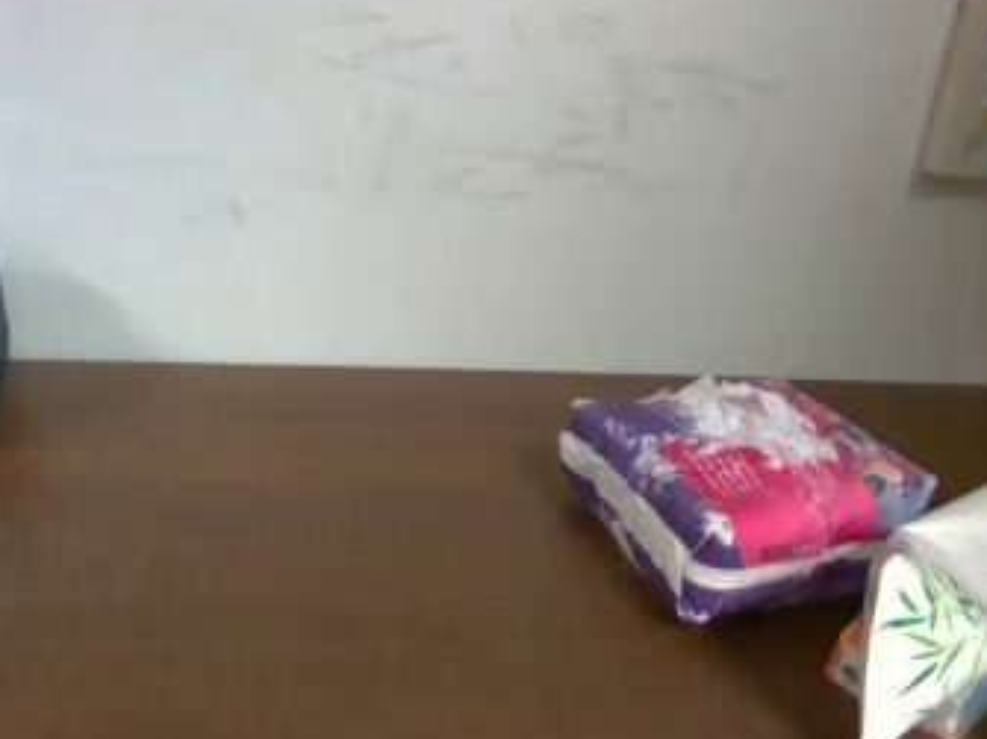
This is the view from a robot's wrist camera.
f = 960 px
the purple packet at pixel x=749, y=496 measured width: 13.6 centimetres
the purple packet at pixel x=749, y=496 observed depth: 38.5 centimetres
